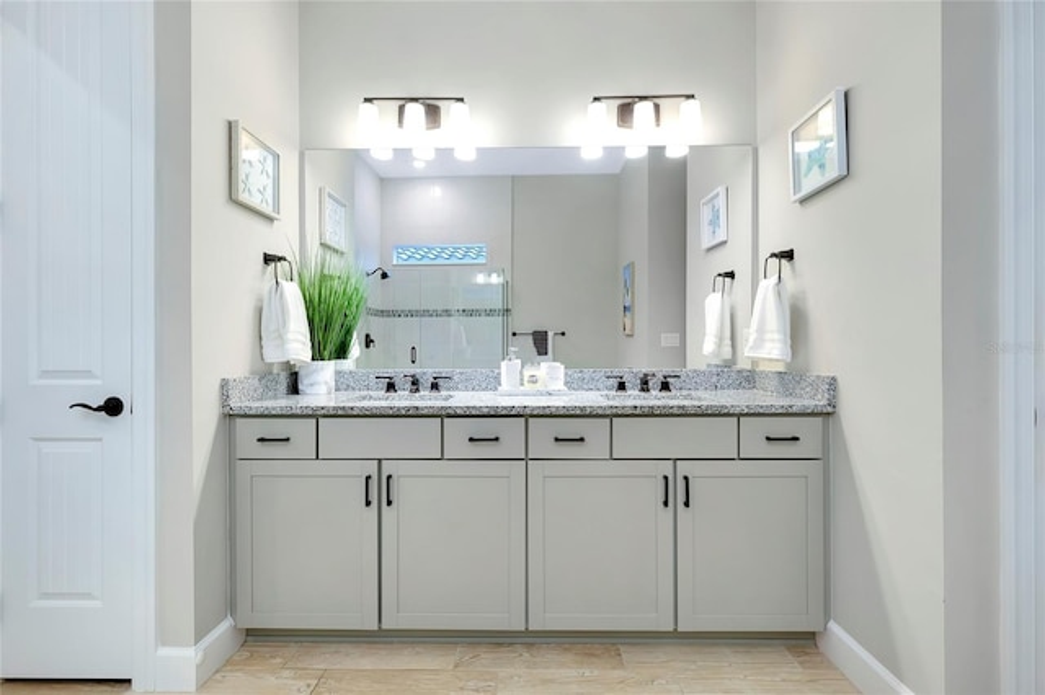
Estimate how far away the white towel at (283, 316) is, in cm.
244.7
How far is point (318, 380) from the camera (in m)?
2.660
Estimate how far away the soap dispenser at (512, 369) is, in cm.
279.7
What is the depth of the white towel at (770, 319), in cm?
238.9
